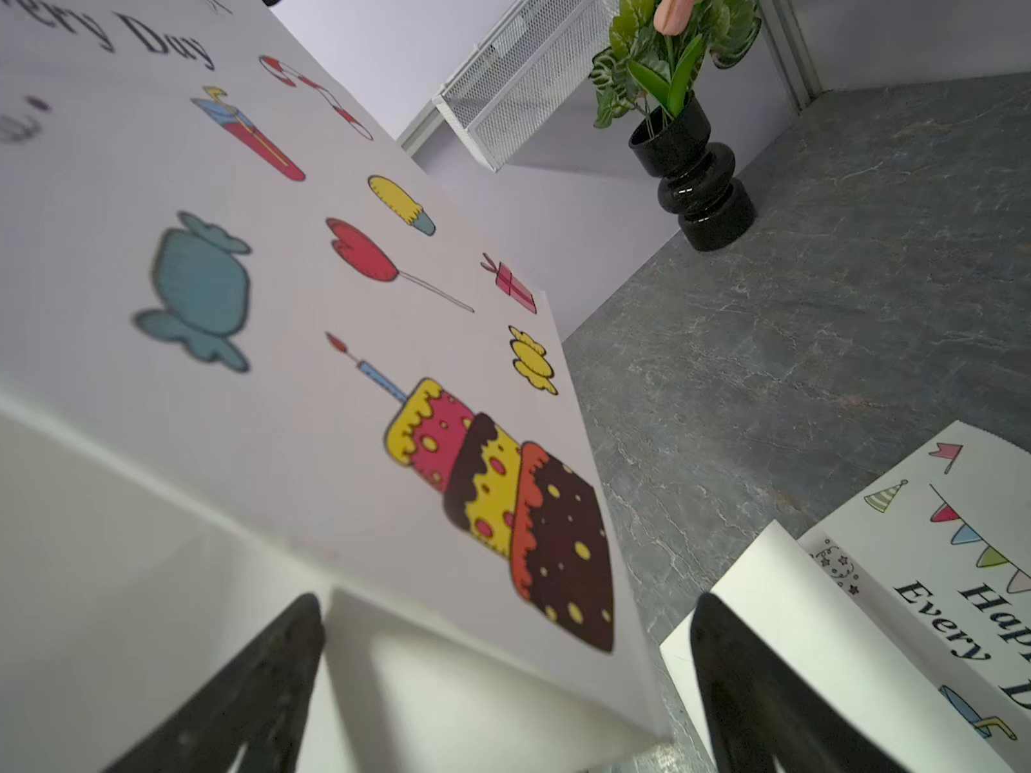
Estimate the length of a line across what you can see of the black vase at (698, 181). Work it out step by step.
Physical span ≈ 19.2 cm
Opposite edges: (659, 107), (730, 242)
Apparent span = √((730 - 659)² + (242 - 107)²) = 153 px
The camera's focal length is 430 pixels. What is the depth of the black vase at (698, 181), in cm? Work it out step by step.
Depth = focal length × physical span / apparent span = 430 × 19.2 / 153 = 54.0 cm
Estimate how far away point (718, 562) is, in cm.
36.6
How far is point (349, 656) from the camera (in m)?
0.093
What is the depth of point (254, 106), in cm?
14.4
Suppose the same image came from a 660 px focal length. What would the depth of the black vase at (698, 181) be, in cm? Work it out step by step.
Depth = focal length × physical span / apparent span = 660 × 19.2 / 153 = 82.8 cm
